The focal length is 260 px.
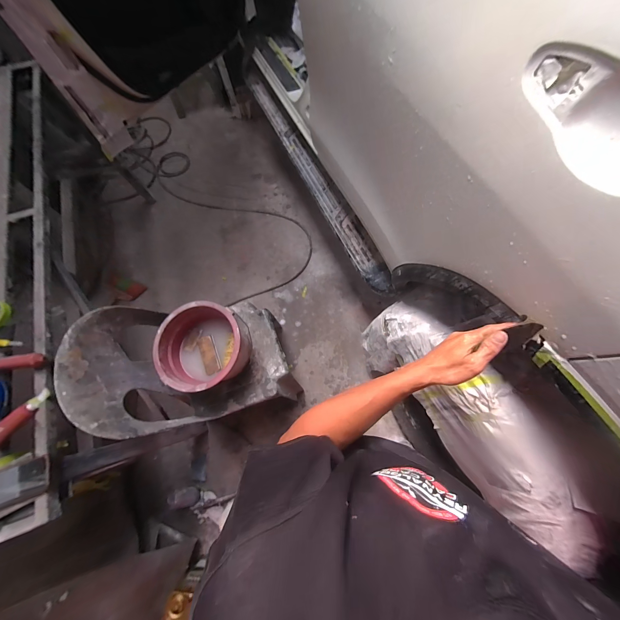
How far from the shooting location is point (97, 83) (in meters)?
1.103

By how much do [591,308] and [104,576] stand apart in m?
1.328

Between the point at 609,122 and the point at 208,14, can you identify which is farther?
the point at 208,14

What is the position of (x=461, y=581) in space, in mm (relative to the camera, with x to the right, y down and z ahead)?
(97, 173, 167)

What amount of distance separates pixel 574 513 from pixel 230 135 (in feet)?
9.117

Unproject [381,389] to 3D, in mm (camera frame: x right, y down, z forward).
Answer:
(109, 120, 394)

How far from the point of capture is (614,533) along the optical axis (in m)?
0.517

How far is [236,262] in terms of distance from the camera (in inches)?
69.16

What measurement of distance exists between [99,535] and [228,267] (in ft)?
4.629

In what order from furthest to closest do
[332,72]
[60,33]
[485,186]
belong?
[60,33] > [332,72] > [485,186]

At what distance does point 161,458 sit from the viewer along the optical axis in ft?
4.523

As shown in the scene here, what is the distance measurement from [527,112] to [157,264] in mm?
1933

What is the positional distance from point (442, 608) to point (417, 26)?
0.709 m

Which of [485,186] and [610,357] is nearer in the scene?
[610,357]

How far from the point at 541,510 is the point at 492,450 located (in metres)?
0.129

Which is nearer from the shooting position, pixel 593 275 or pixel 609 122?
pixel 609 122

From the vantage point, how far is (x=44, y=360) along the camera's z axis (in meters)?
0.681

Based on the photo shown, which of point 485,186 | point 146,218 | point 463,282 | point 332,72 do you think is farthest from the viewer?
point 146,218

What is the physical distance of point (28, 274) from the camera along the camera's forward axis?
0.831 metres

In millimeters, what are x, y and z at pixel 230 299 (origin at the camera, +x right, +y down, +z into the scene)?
(-498, -67, 1648)

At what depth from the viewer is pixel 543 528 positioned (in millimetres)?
555

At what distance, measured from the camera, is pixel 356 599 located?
0.147m

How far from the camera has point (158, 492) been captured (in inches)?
51.47
